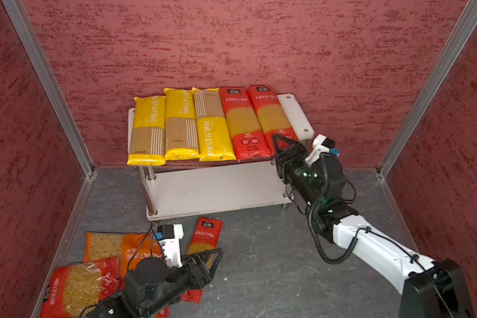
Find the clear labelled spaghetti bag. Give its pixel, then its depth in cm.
(248, 138), 78.3 cm
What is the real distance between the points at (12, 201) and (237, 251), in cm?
65.2
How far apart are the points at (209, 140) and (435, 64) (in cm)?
73.6
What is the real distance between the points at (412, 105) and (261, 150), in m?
0.638
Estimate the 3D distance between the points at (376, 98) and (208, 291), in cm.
83.1
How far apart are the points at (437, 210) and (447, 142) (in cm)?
21.2
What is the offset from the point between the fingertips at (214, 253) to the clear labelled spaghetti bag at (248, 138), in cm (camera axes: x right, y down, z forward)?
8.5, -27.9, 7.2
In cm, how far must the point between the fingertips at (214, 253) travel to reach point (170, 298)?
15.3
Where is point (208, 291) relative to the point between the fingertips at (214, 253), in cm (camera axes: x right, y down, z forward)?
-2.5, 14.9, 20.1
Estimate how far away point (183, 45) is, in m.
0.882
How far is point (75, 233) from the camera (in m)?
1.053
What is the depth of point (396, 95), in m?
1.019
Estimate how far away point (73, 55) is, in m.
0.914
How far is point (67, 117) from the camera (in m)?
1.059
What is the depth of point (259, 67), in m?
0.930
